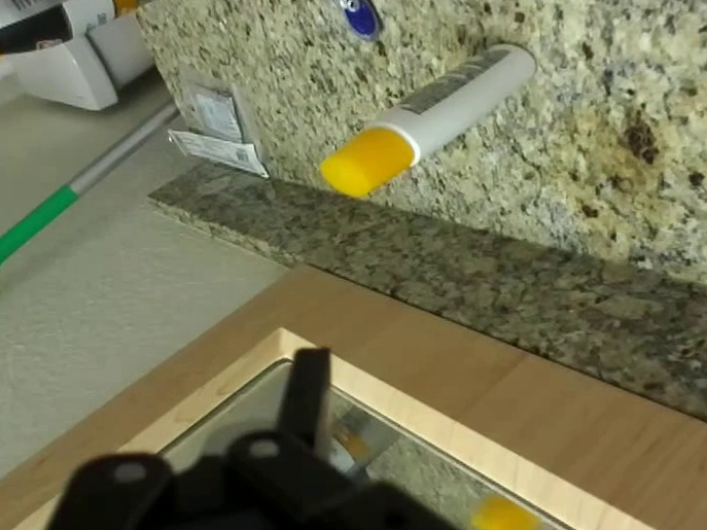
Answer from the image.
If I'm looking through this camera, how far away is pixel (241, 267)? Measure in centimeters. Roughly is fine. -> 61 centimeters
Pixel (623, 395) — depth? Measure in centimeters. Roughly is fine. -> 32 centimeters
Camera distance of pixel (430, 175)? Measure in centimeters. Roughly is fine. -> 49 centimeters
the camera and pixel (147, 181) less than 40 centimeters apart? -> no
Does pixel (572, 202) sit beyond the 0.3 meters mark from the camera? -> yes
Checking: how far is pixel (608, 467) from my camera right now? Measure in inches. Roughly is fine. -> 11 inches
